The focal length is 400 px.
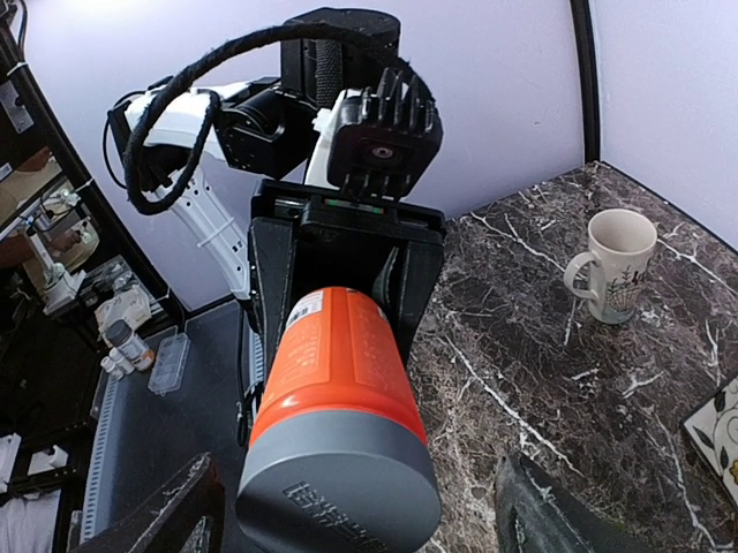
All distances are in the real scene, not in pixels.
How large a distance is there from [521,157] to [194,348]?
2.580 ft

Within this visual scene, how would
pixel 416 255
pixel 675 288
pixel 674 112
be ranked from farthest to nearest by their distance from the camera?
1. pixel 674 112
2. pixel 675 288
3. pixel 416 255

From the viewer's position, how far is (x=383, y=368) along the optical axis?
4.51 inches

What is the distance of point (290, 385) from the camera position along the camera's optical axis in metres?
0.103

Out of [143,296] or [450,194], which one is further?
[143,296]

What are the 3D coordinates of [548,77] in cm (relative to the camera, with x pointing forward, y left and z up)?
(69.2, -39.9, 41.9)

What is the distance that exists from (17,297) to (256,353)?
3.722 metres

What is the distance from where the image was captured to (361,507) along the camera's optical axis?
81mm

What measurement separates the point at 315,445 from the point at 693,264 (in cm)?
68.6

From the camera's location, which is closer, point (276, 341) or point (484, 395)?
point (276, 341)

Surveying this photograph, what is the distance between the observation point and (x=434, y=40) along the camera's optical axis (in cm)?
60.9

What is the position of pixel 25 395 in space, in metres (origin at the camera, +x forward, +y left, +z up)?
(2.140, 2.488, -0.888)

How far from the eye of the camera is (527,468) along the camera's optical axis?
0.268 feet

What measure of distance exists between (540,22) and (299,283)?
76.7 centimetres

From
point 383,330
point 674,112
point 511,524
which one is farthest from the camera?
point 674,112

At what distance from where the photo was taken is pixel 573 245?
0.605 meters

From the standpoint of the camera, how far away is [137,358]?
27.32 inches

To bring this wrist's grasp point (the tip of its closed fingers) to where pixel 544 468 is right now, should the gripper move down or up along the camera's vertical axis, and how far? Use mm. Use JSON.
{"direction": "down", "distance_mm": 162}

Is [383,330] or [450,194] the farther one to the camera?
[450,194]

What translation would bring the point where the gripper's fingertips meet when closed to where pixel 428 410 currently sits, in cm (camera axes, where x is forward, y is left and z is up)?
(38.9, -9.0, -11.9)

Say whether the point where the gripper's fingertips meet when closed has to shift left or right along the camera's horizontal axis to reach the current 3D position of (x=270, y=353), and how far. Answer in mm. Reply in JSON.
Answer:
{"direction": "left", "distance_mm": 37}

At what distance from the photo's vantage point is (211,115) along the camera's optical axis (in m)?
0.281

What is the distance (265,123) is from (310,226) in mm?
118

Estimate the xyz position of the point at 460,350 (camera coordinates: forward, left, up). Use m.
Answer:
(0.534, -0.143, -0.103)

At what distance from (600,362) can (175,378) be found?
68.9 centimetres

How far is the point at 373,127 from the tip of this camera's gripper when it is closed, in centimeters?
10.3

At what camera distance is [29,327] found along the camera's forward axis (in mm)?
2918
